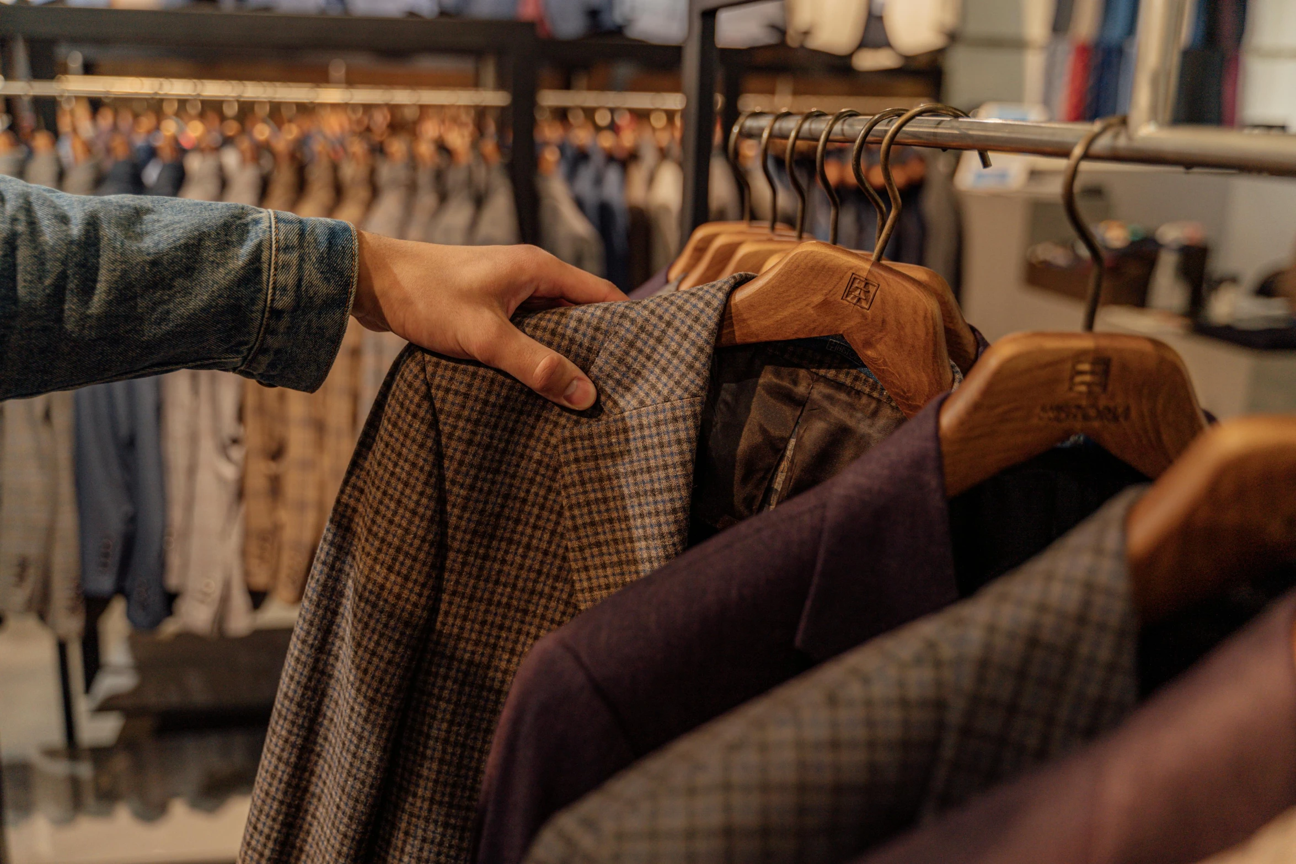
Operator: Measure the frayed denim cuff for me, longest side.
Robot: around 12.6 centimetres
